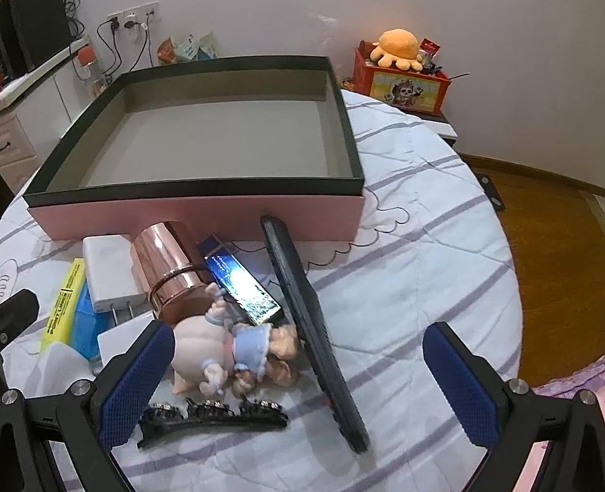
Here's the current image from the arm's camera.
1. What's the depth of point (410, 446) in this frame?
13.6 cm
2. Give me the range from the camera to point (104, 176).
25.5 cm
3. delta depth point (350, 0) vs point (106, 201)?
61.9 cm
